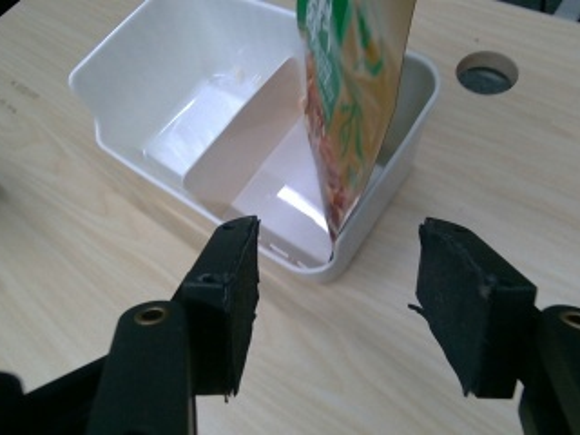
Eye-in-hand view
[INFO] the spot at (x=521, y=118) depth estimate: 0.31m
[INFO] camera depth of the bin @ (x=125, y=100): 0.33m
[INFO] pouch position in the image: (x=352, y=109)
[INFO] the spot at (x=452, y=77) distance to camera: 0.33m
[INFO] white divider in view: yes
